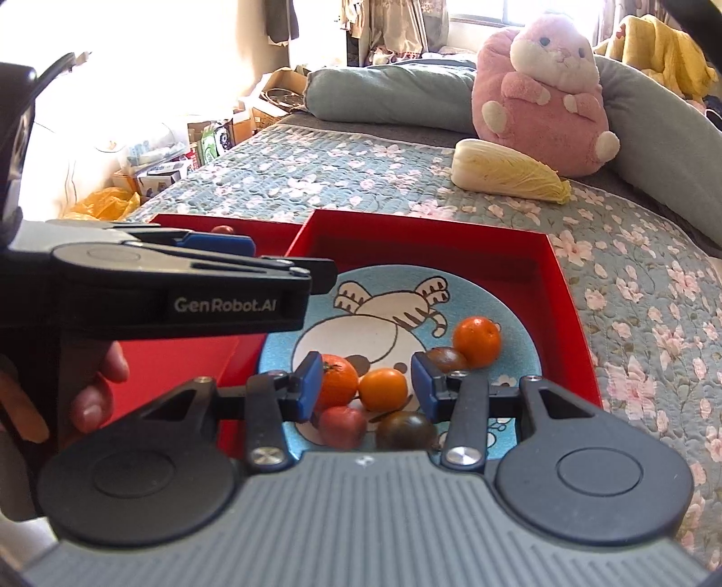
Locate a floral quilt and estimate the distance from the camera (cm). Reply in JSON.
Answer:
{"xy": [361, 172], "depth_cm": 54.4}

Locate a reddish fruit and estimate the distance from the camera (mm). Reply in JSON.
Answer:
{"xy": [342, 427], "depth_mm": 189}

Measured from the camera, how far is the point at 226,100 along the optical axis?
1653mm

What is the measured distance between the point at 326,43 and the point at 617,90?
2.398 meters

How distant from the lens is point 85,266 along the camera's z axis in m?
0.062

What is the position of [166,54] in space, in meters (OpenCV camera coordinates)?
(-0.959, -1.072, 1.125)

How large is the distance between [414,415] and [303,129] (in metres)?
0.711

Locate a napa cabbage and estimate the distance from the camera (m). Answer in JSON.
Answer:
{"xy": [510, 172], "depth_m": 0.453}

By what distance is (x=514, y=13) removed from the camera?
1.590 m

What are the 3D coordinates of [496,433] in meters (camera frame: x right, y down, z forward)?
(0.085, 0.102, 0.191)

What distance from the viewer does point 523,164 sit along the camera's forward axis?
44.6cm

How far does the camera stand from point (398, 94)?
698mm

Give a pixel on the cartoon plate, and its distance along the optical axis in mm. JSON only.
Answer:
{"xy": [519, 337], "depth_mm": 240}

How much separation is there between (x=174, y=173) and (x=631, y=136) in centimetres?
136.3

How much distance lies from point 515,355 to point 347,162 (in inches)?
17.87

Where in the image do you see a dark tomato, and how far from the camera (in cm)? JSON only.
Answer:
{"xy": [405, 431], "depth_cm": 18.2}

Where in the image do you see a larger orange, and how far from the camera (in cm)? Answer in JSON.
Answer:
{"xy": [477, 341], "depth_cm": 23.3}

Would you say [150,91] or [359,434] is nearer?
[359,434]

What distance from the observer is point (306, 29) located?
1.895 meters

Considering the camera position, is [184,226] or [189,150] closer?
[184,226]

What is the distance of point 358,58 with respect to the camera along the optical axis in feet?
6.238

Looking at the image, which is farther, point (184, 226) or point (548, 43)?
point (548, 43)

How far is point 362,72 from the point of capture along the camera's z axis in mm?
722
